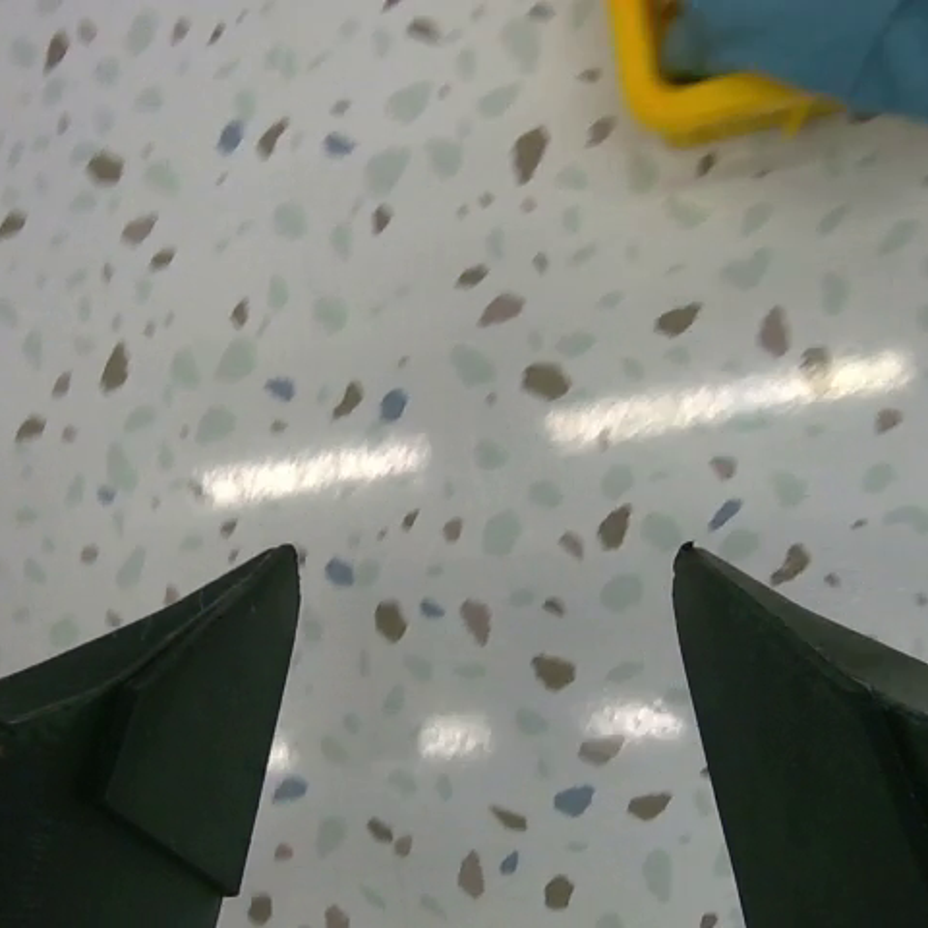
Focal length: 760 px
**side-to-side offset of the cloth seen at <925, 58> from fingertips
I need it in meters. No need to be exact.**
I'd say 0.13 meters right.

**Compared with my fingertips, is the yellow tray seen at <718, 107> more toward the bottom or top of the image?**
The yellow tray seen at <718, 107> is closer to the top edge than the fingertips.

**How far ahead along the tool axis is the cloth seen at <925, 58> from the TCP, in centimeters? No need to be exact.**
16 centimeters.

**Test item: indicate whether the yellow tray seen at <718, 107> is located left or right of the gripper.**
That's right.

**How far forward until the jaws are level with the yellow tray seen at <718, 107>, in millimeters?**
184 millimeters in the pointing direction.

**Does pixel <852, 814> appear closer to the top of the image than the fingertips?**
No.

